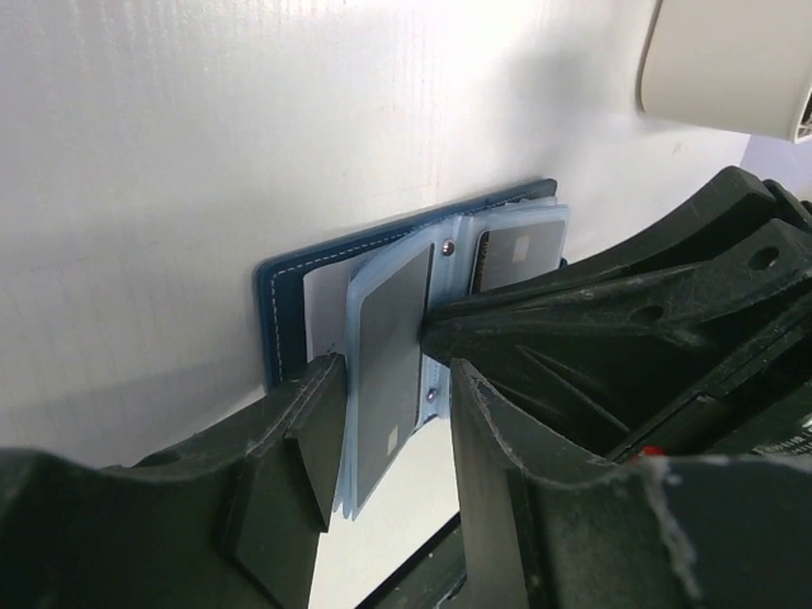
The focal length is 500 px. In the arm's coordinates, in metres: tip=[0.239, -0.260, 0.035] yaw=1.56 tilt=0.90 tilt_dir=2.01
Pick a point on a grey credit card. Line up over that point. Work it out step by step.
Grey credit card: at (387, 343)
Spot straight below the gripper: (370, 348)
Error right in the image ≈ 0.010 m
Error up in the image ≈ -0.005 m
Image right, in the arm's axes = (cos(yaw), sin(yaw)) = (cos(1.56), sin(1.56)) = (0.011, 1.000)
Image up, in the arm's axes = (-sin(yaw), cos(yaw)) = (-1.000, 0.011)
Move = error right × image right + error up × image up = 0.010 × (0.011, 1.000) + (-0.005) × (-1.000, 0.011) = (0.005, 0.010) m
Goal = tip + move = (0.239, -0.260) + (0.005, 0.010) = (0.244, -0.250) m
Distance to move = √(0.005² + 0.010²) = 0.011 m
Already lined up (within 0.02 m)? 0.011 < 0.02, so yes
